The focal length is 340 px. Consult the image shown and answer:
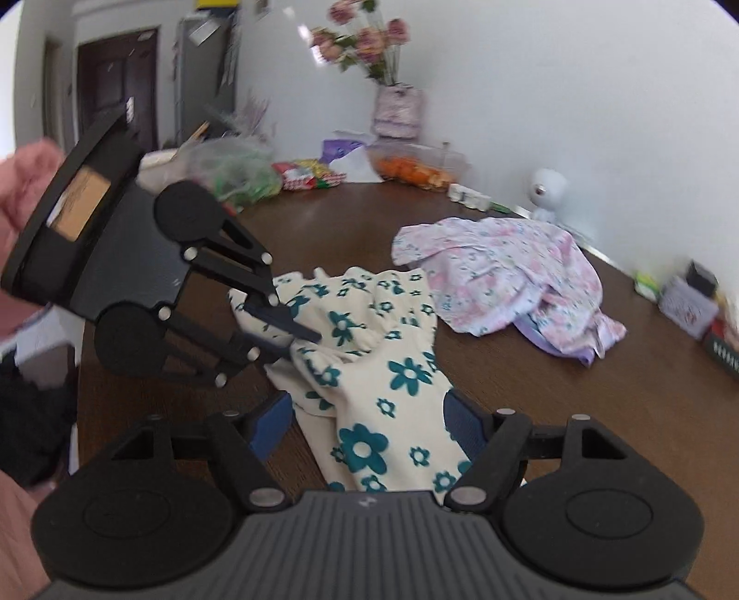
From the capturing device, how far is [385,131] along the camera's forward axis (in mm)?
862

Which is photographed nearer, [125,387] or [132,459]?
[132,459]

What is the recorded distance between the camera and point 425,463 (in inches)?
7.37

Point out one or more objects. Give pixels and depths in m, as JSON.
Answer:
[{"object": "brown table", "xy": [616, 392], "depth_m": 0.276}, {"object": "pink floral garment", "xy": [508, 276], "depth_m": 0.346}]

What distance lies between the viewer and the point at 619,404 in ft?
0.864

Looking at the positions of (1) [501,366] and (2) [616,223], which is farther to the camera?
(2) [616,223]

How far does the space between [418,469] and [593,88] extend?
72.4 cm

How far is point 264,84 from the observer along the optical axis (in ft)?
6.203

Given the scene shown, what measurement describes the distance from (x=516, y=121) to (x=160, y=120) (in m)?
3.984

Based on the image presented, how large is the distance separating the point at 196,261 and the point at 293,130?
178.9 centimetres

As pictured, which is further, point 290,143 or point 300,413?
point 290,143

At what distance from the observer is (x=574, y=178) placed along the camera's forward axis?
1.884 ft

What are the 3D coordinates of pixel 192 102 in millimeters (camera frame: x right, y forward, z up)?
(-1566, 2355, 1873)

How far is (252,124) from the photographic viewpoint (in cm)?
216.5

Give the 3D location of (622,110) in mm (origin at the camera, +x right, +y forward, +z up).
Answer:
(474, 428, 379)

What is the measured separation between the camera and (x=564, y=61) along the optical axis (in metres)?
0.482

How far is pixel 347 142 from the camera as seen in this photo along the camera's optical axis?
32.26 inches

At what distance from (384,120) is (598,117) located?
1.846 feet
